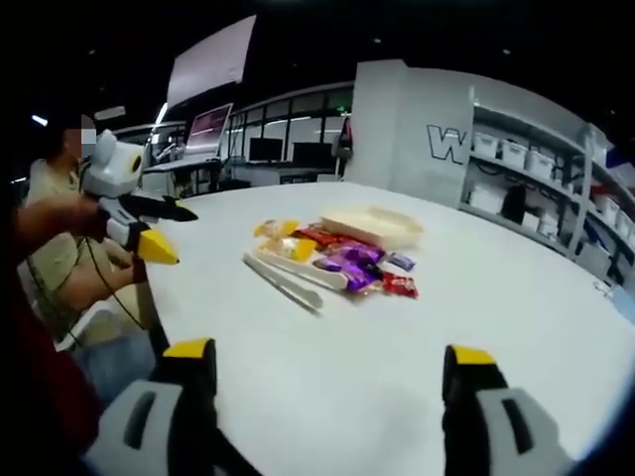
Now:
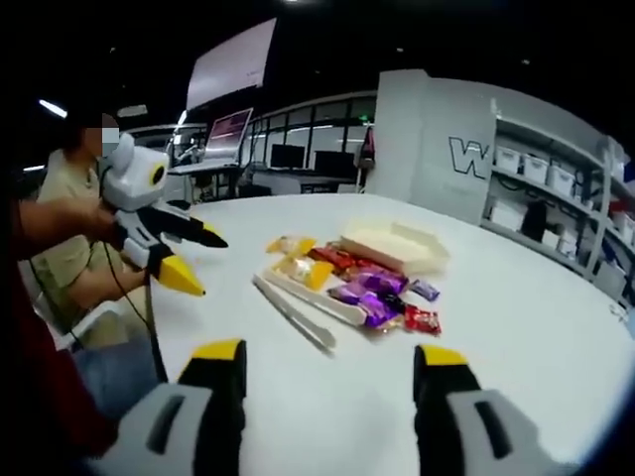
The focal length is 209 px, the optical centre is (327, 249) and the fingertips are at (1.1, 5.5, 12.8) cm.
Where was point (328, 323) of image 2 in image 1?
[314, 288]
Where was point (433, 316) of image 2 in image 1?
[408, 281]
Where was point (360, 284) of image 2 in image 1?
[341, 256]
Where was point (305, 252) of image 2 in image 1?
[289, 233]
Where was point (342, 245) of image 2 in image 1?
[324, 226]
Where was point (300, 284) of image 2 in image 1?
[286, 258]
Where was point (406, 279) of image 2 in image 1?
[383, 251]
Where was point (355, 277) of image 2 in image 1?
[337, 251]
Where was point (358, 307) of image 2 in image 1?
[340, 273]
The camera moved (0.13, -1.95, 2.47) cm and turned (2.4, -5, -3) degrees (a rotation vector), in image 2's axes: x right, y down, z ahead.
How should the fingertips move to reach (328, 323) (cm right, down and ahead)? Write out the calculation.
Match in image 1: (314, 288)
Lens distortion: too large to triangulate
Depth by eye ≈ 19.3 cm
Right of the camera ≈ 0.1 cm
Down from the camera ≈ 7.2 cm
Offset = (right, down, depth) - fingertips = (0.1, 7.2, 19.3) - (1.1, 5.5, 12.8) = (-1.0, 1.7, 6.5) cm
Between the fingers? no
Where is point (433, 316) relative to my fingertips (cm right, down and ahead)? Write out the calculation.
Match in image 1: (408, 281)
Lens distortion: too large to triangulate
Depth by eye ≈ 19.0 cm
Right of the camera ≈ 11.0 cm
Down from the camera ≈ 7.1 cm
Offset = (right, down, depth) - fingertips = (11.0, 7.1, 19.0) - (1.1, 5.5, 12.8) = (9.9, 1.6, 6.2) cm
Between the fingers? no
